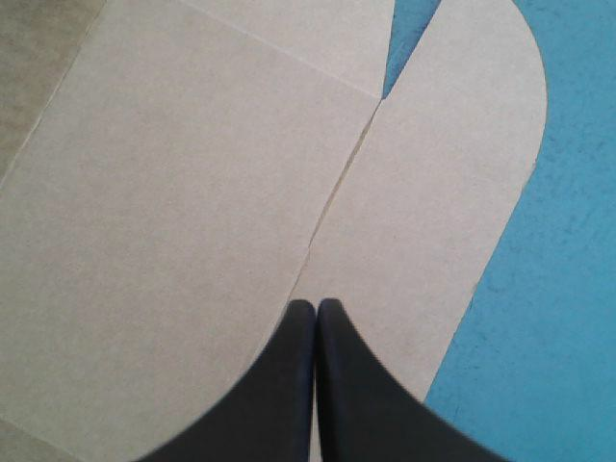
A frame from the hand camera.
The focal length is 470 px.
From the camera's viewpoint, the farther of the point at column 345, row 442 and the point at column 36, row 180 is the point at column 36, row 180.
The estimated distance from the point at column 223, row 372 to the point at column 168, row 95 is 6.8 in.
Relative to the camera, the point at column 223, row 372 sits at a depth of 11.1 in.
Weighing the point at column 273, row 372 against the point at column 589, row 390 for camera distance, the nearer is the point at column 273, row 372.
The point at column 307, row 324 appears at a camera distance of 4.1 in.
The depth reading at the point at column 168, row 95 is 11.9 in.
